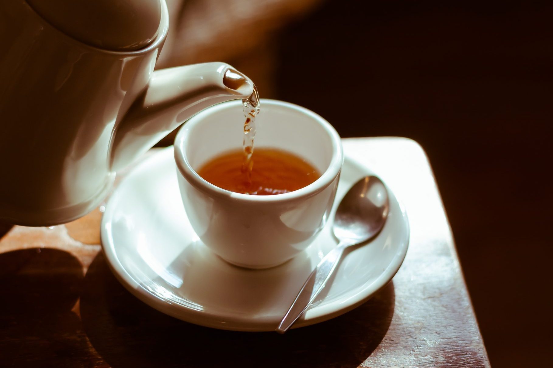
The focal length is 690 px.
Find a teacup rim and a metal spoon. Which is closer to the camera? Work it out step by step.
Teacup rim: pixel (250, 197), depth ≈ 30.8 cm
Metal spoon: pixel (349, 233), depth ≈ 36.4 cm
Comparison: 30.8 < 36.4
Answer: teacup rim
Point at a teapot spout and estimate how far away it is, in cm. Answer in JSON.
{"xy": [173, 105], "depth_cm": 31.8}
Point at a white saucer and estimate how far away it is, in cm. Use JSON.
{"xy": [219, 284], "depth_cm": 33.2}
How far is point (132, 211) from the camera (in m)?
0.361
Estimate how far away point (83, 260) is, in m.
0.353
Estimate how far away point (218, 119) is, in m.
0.367
